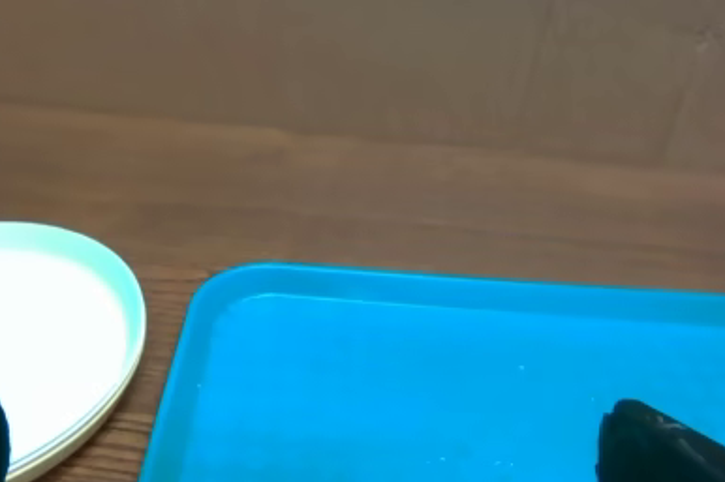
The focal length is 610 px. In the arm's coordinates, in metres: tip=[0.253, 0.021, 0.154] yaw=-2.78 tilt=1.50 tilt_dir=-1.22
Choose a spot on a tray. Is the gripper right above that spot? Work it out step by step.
Tray: at (387, 400)
Going straight down, the gripper lands: below the image
Offset right in the image ≈ 0.056 m
Offset up in the image ≈ 0.155 m
Image right, in the arm's axes = (cos(yaw), sin(yaw)) = (cos(-2.78), sin(-2.78)) = (-0.935, -0.354)
Image up, in the arm's axes = (-sin(yaw), cos(yaw)) = (0.354, -0.935)
Move = offset right × image right + offset up × image up = 0.056 × (-0.935, -0.354) + 0.155 × (0.354, -0.935) = (0.003, -0.165) m
New position = tip + move = (0.253, 0.021) + (0.003, -0.165) = (0.256, -0.144) m
Length of the move = √(0.003² + (-0.165)²) = 0.165 m
Lined up (within 0.02 m)? 0.165 ≥ 0.02, so no
